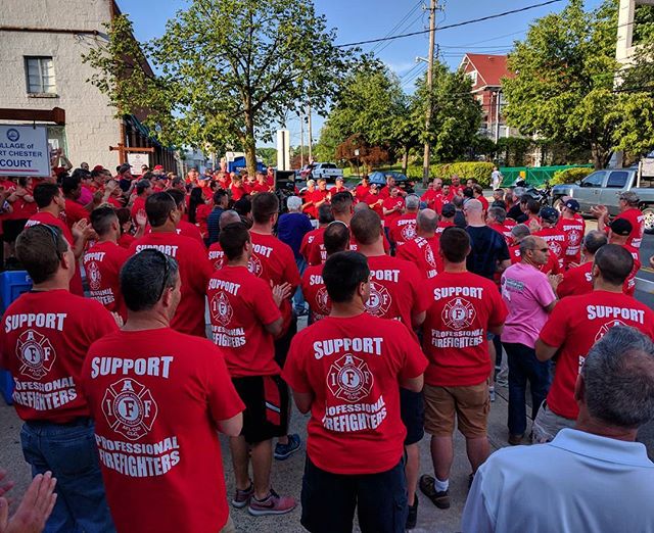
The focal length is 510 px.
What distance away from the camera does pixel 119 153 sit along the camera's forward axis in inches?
822

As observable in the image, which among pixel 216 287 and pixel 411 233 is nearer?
pixel 216 287

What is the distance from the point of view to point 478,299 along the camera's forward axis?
138 inches

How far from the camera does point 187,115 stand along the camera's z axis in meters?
12.4

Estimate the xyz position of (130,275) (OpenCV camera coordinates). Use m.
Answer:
(-0.84, 0.04, 2.15)

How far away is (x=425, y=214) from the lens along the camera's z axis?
534 centimetres

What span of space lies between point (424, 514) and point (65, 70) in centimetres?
2196

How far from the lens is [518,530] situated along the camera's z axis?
4.65ft

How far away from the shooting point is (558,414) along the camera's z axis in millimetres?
3256

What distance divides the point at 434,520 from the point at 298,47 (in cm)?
1156

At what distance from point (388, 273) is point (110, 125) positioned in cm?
2035

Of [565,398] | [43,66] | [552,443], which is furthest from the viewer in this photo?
[43,66]

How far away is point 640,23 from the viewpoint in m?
28.4

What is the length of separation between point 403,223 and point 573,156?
129 feet

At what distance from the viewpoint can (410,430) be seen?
3.40m

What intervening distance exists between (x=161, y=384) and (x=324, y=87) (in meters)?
12.2

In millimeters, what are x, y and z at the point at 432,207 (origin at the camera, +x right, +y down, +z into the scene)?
(2313, -1285, 11078)

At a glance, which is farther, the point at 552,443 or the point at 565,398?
the point at 565,398

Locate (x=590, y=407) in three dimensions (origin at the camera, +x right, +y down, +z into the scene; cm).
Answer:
(78, 42, 150)

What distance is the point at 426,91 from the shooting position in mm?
34406

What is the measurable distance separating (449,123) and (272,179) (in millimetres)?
24326

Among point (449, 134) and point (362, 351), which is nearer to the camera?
point (362, 351)

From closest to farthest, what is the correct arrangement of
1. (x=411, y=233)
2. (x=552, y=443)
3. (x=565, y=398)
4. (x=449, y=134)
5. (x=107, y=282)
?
(x=552, y=443)
(x=565, y=398)
(x=107, y=282)
(x=411, y=233)
(x=449, y=134)
